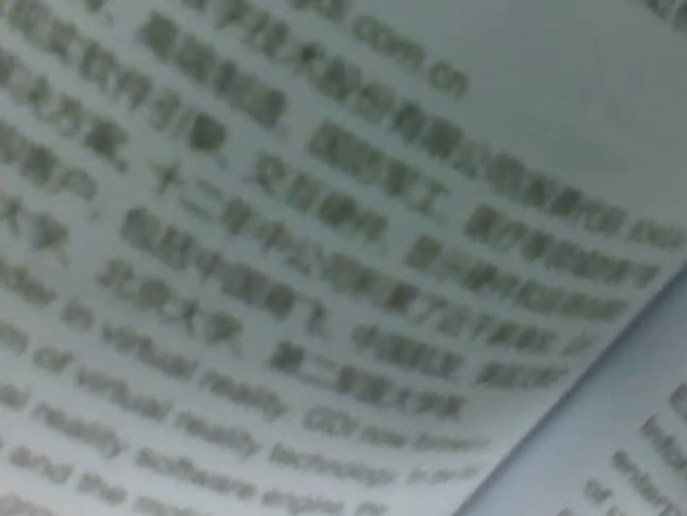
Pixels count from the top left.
From the look of it, the text at pixel (227, 85) is 10 centimeters from the camera.
The estimated depth of the spot at pixel (398, 102) from the camera is 10 centimeters.
The estimated depth of the spot at pixel (354, 146) from the camera is 10 centimeters.
The camera sees the spot at pixel (250, 168) at a depth of 10 centimeters.
Measured point to point, the spot at pixel (237, 400) and the spot at pixel (398, 102) are 3 centimeters apart.
The depth of the spot at pixel (299, 407) is 12 centimeters.
